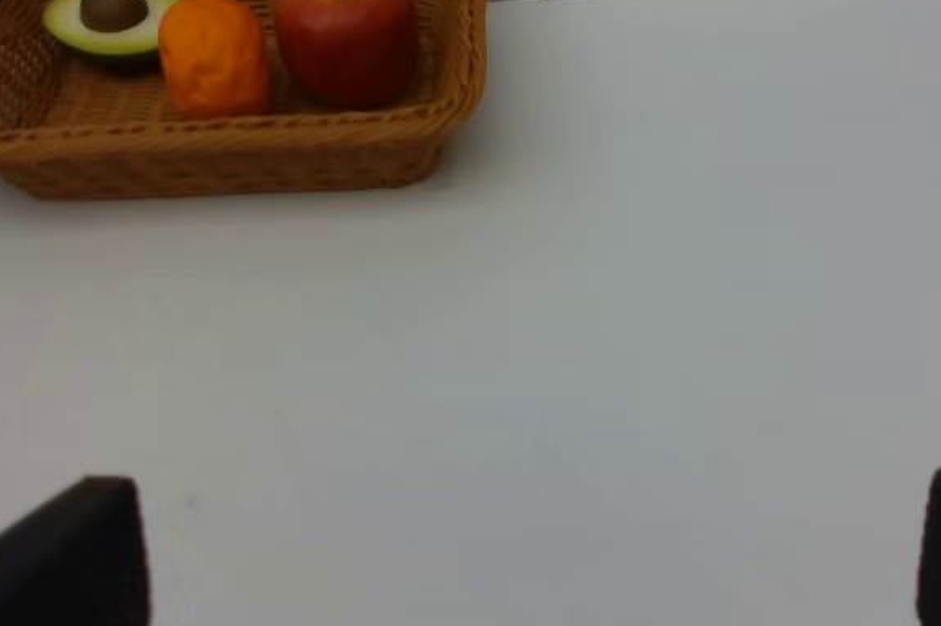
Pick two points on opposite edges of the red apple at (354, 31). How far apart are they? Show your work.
Actual size ≈ 7.8 cm
Edge pixels: (277, 31), (417, 31)
Size in pixels = 417 - 277 = 140 px
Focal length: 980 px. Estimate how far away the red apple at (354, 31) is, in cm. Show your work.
Distance from the camera = focal length × actual size / size in pixels = 980 × 7.8 / 140 = 54.6 cm
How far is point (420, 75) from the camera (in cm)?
60.5
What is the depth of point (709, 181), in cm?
54.3
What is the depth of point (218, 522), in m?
0.414
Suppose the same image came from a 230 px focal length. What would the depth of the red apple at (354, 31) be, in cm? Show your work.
Distance from the camera = focal length × actual size / size in pixels = 230 × 7.8 / 140 = 12.8 cm
